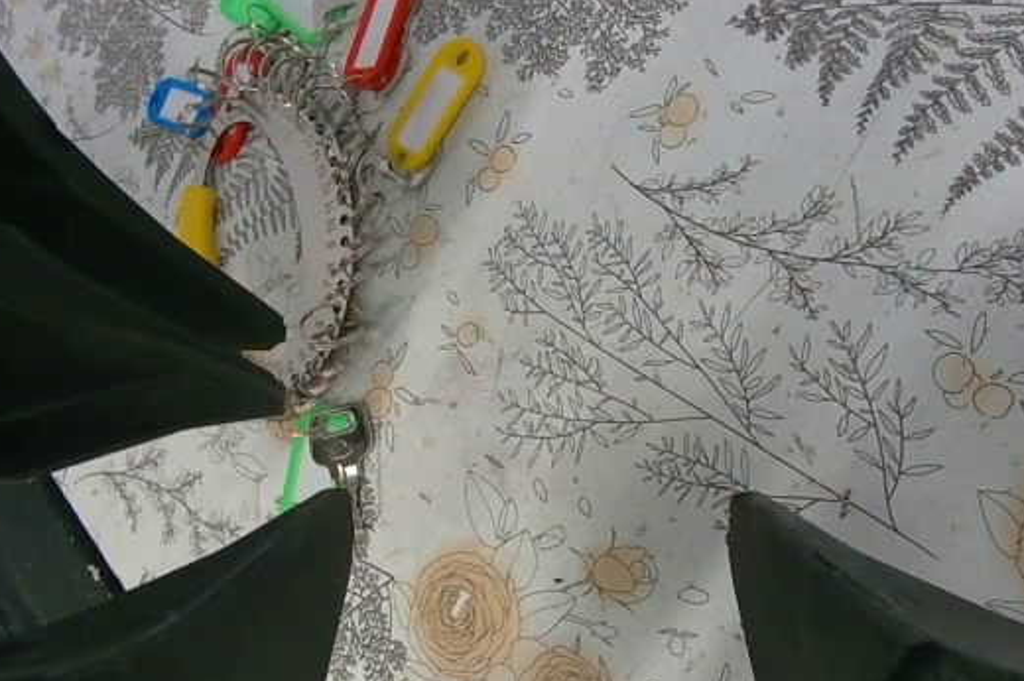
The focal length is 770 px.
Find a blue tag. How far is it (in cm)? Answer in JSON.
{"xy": [178, 105], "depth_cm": 33.7}
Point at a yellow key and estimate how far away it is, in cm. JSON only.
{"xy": [453, 71], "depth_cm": 26.1}
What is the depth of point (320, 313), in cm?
28.0
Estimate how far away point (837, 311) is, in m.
0.194
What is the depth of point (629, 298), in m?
0.223
